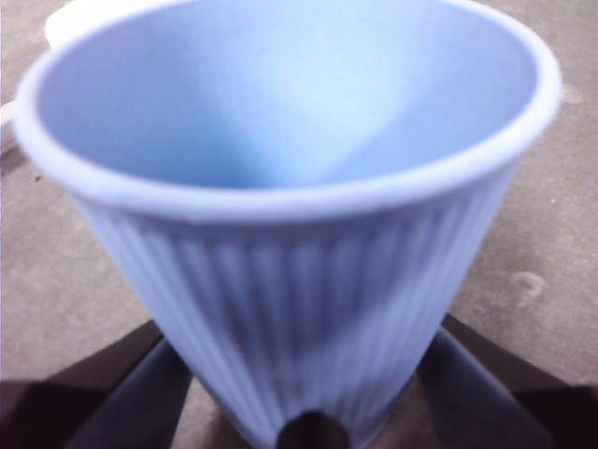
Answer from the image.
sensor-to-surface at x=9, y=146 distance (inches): 8.8
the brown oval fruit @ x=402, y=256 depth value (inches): No brown oval fruit in this image
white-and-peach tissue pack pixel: No white-and-peach tissue pack in view
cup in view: Yes
